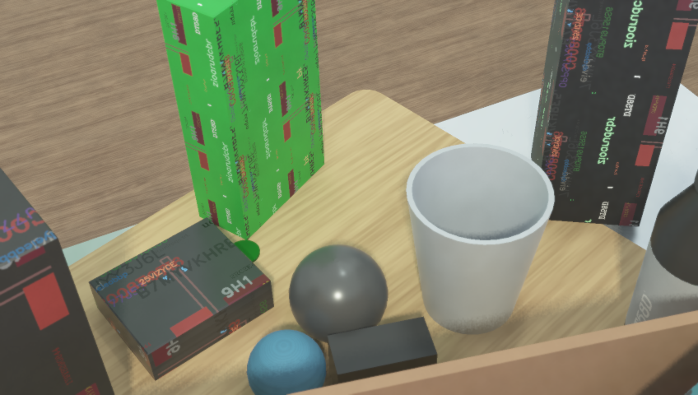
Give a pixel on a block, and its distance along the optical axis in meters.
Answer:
(380, 350), 0.476 meters

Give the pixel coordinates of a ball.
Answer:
(286, 364)

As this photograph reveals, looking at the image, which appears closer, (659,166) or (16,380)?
(16,380)

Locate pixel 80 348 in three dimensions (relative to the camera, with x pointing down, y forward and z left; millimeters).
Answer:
(69, 411, 124)

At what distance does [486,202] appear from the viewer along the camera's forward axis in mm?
527

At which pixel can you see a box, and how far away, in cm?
(182, 296), 51.5 cm

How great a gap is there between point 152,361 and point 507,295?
200mm

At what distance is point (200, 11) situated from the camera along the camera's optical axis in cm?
46.8

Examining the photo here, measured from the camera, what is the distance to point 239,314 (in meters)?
0.522

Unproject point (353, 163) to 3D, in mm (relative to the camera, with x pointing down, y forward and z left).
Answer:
(-24, 634, -3)

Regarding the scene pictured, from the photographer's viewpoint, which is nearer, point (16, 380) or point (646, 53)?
point (16, 380)

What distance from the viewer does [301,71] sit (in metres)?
0.558

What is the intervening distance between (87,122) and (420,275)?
131.4 centimetres

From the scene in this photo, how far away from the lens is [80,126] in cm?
169.1

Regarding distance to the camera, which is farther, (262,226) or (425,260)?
(262,226)

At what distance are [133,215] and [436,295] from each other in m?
1.092

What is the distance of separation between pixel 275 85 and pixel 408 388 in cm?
24.0

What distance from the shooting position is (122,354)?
519 mm

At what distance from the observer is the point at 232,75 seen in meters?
0.498

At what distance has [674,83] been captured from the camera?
50.1cm
